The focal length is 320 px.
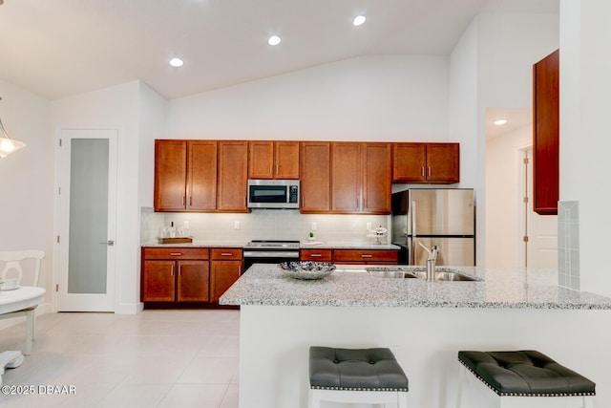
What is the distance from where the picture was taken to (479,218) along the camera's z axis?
4051mm

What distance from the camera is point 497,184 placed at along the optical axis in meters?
5.16

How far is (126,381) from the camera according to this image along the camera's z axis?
250 cm

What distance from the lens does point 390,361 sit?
148cm

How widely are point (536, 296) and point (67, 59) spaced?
4.63 metres

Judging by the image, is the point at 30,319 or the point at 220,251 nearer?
the point at 30,319

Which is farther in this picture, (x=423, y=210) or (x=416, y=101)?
(x=416, y=101)

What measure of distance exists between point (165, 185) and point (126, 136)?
2.62ft

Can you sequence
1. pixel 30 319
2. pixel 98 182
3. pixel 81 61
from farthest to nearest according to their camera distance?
pixel 98 182 > pixel 81 61 > pixel 30 319

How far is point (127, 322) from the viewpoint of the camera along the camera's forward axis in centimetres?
383

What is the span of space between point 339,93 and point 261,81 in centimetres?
120

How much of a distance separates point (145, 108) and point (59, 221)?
182 centimetres

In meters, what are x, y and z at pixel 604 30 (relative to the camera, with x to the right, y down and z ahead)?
(1.69, -0.98, 1.84)

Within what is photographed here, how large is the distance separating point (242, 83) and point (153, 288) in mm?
3172

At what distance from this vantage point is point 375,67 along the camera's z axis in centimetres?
496

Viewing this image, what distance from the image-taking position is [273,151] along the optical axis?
14.9 feet

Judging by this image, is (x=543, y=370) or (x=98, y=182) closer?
(x=543, y=370)

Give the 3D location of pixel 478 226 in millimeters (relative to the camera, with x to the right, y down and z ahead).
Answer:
(2164, 286, 4055)

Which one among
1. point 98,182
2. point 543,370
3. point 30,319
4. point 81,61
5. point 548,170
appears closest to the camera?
point 543,370

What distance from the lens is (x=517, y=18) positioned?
4.06 meters

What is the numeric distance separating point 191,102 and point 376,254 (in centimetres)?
351

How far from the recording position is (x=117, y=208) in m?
4.21

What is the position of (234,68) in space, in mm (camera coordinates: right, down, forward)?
(-965, -1840, 4406)
